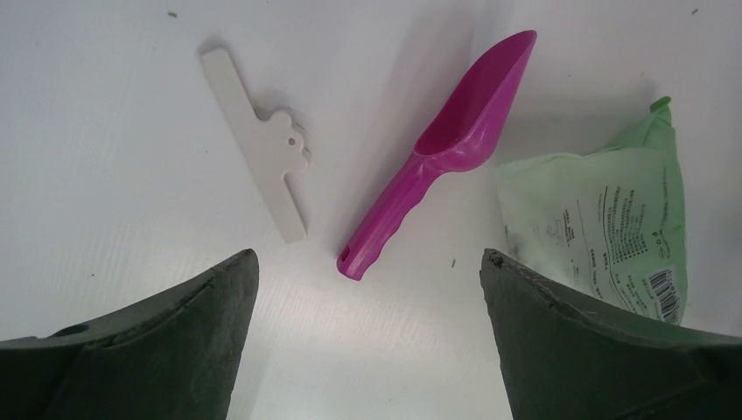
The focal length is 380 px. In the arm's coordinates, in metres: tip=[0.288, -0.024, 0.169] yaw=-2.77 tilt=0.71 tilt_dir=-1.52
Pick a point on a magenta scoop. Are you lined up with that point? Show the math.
Magenta scoop: pixel (457, 142)
Going straight down, the gripper lands at: (317, 193)
Error right in the image ≈ 0.093 m
Error up in the image ≈ 0.040 m
Image right, in the arm's axes = (cos(yaw), sin(yaw)) = (cos(-2.77), sin(-2.77)) = (-0.932, -0.363)
Image up, in the arm's axes = (-sin(yaw), cos(yaw)) = (0.363, -0.932)
Move = error right · image right + error up · image up = 0.093 · (-0.932, -0.363) + 0.040 · (0.363, -0.932) = (-0.072, -0.071) m
Goal = tip + move = (0.288, -0.024) + (-0.072, -0.071) = (0.216, -0.095) m
Length of the move = √((-0.072)² + (-0.071)²) = 0.101 m
Lined up (within 0.02 m)? 0.101 ≥ 0.02, so no
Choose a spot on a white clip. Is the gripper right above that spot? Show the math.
White clip: pixel (269, 139)
Going straight down, the gripper lands at: (317, 193)
Error right in the image ≈ -0.036 m
Error up in the image ≈ 0.043 m
Image right, in the arm's axes = (cos(yaw), sin(yaw)) = (cos(-2.77), sin(-2.77)) = (-0.932, -0.363)
Image up, in the arm's axes = (-sin(yaw), cos(yaw)) = (0.363, -0.932)
Move = error right · image right + error up · image up = -0.036 · (-0.932, -0.363) + 0.043 · (0.363, -0.932) = (0.049, -0.027) m
Goal = tip + move = (0.288, -0.024) + (0.049, -0.027) = (0.337, -0.051) m
Length of the move = √(0.049² + (-0.027)²) = 0.056 m
Lined up (within 0.02 m)? 0.056 ≥ 0.02, so no
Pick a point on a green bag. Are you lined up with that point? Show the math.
Green bag: pixel (593, 207)
Going straight down, the gripper lands at: (317, 193)
Error right in the image ≈ 0.233 m
Error up in the image ≈ -0.018 m
Image right, in the arm's axes = (cos(yaw), sin(yaw)) = (cos(-2.77), sin(-2.77)) = (-0.932, -0.363)
Image up, in the arm's axes = (-sin(yaw), cos(yaw)) = (0.363, -0.932)
Move = error right · image right + error up · image up = 0.233 · (-0.932, -0.363) + (-0.018) · (0.363, -0.932) = (-0.224, -0.068) m
Goal = tip + move = (0.288, -0.024) + (-0.224, -0.068) = (0.064, -0.092) m
Length of the move = √((-0.224)² + (-0.068)²) = 0.234 m
Lined up (within 0.02 m)? 0.234 ≥ 0.02, so no
